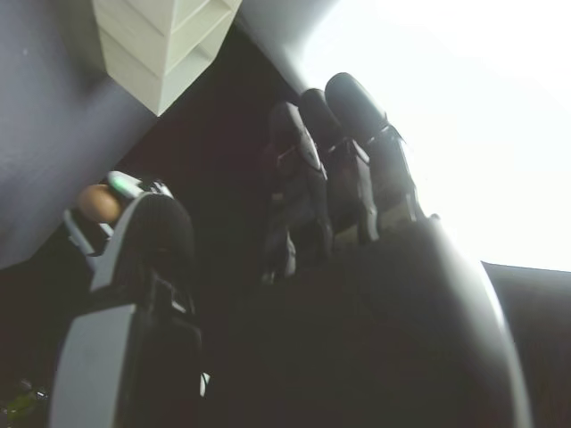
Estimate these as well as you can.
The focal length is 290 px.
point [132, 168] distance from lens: 0.849 metres
